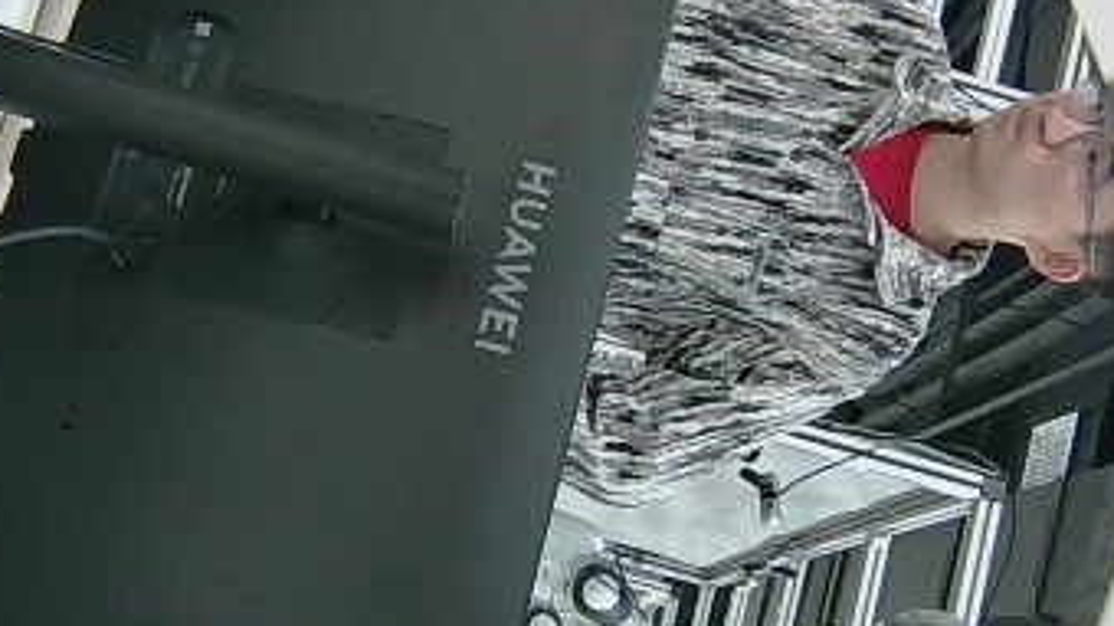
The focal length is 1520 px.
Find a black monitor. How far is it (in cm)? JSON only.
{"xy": [234, 486], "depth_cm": 75.3}
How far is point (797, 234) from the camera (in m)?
1.53
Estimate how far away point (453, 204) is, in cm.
71.9
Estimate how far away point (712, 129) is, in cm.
150.1
